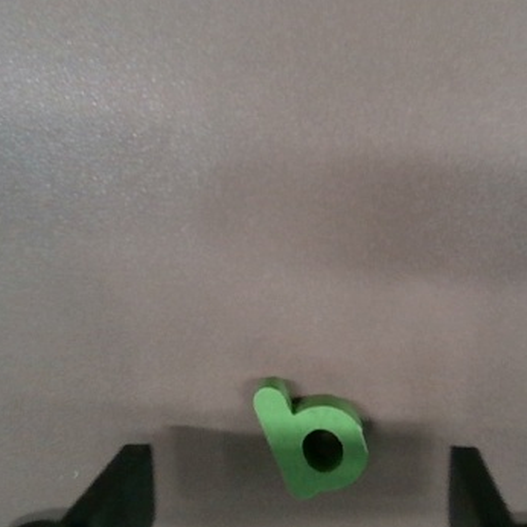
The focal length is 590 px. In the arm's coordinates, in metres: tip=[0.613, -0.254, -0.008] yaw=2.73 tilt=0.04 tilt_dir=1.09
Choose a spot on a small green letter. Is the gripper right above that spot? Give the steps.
Small green letter: pixel (311, 440)
Spot straight below the gripper: (299, 487)
Gap right in the image ≈ 0.003 m
Gap up in the image ≈ 0.015 m
Image right, in the arm's axes = (cos(yaw), sin(yaw)) = (cos(2.73), sin(2.73)) = (-0.916, 0.400)
Image up, in the arm's axes = (-sin(yaw), cos(yaw)) = (-0.400, -0.916)
Move = gap right * image right + gap up * image up = 0.003 * (-0.916, 0.400) + 0.015 * (-0.400, -0.916) = (-0.009, -0.013) m
New position = tip + move = (0.613, -0.254) + (-0.009, -0.013) = (0.604, -0.267) m
Length of the move = sqrt((-0.009)^2 + (-0.013)^2) = 0.016 m
Lined up (within 0.02 m)? 0.016 < 0.02, so yes
